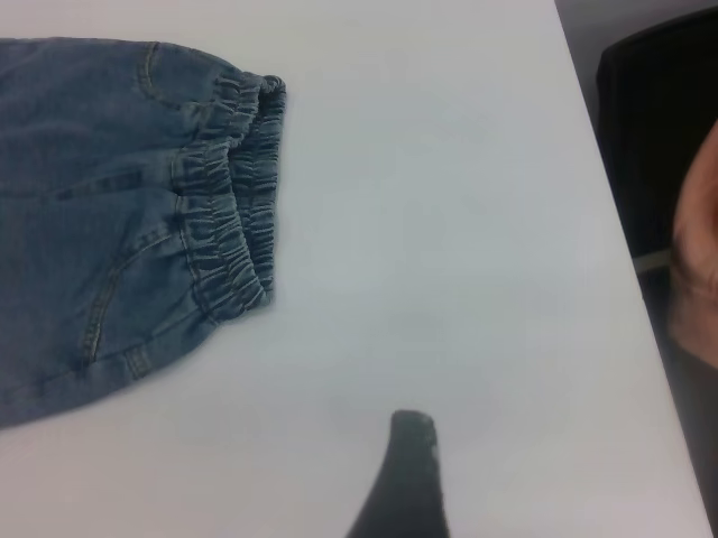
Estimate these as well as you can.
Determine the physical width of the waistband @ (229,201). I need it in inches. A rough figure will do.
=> About 3 in.
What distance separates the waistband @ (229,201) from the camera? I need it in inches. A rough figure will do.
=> About 20 in.
